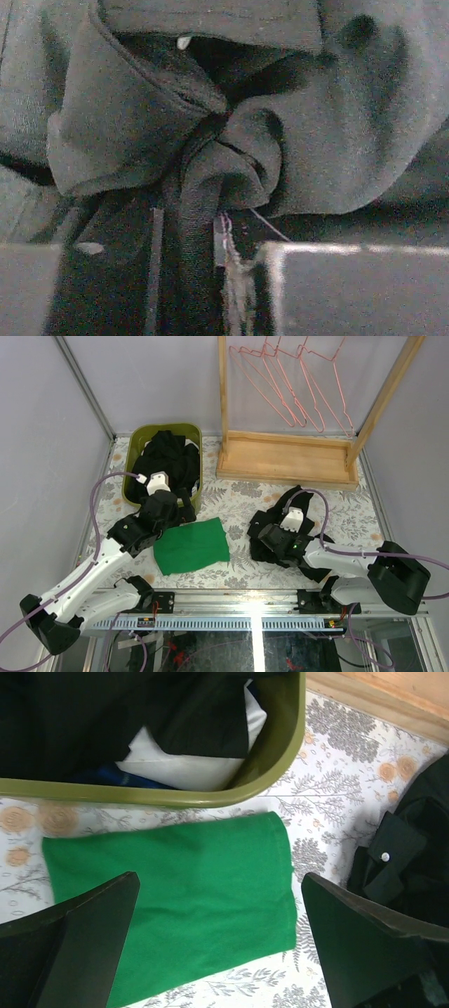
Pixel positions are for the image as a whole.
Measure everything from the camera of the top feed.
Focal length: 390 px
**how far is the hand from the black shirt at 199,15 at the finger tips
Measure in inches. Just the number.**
3.0

